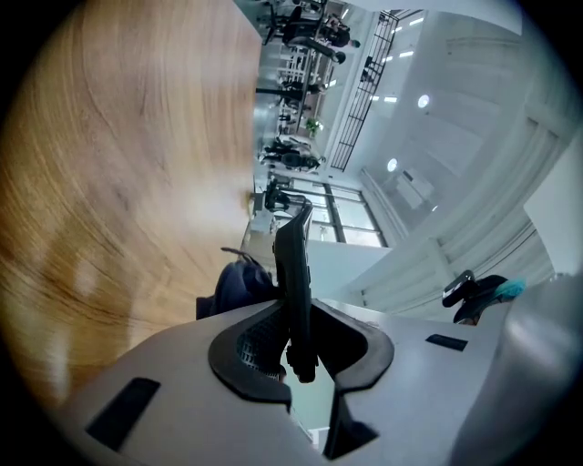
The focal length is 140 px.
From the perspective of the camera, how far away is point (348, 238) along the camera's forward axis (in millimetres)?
4108

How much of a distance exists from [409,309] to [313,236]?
2888 mm

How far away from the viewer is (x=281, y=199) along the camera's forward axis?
2298mm

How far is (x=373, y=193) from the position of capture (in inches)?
212.82

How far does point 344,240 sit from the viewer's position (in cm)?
397.3

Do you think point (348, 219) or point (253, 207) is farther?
point (348, 219)

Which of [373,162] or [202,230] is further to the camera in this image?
[373,162]

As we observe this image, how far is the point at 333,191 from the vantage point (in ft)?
18.224

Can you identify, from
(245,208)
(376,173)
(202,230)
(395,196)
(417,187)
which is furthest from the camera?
(376,173)

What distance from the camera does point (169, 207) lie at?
0.672 ft

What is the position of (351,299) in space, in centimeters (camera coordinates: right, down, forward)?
(119.5, 148.5, 266.7)

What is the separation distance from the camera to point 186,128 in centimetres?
19.1

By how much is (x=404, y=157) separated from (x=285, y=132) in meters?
4.943

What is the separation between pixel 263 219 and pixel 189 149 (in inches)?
105.00

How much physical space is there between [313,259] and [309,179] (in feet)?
12.102

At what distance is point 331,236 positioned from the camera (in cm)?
408.6

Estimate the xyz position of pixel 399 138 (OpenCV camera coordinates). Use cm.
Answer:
(404.4, -359.8, 401.1)

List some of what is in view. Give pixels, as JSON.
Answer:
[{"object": "calculator", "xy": [297, 274]}]
